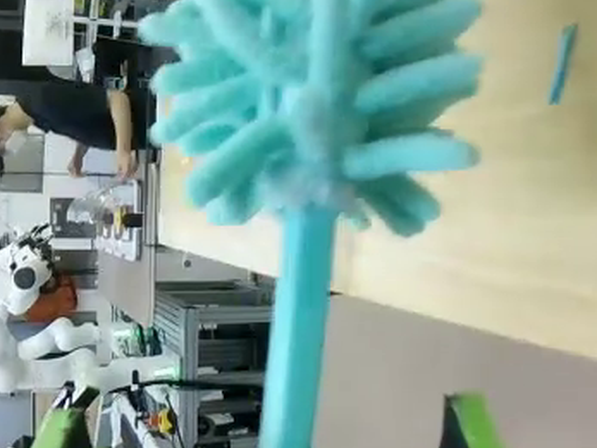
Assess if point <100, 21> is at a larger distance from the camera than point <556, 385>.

yep

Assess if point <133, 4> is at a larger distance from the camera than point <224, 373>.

yep

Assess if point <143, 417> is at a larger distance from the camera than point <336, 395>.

yep

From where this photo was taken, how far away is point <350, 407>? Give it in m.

0.99

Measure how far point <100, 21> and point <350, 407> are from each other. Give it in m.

4.06

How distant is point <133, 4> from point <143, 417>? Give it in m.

3.17

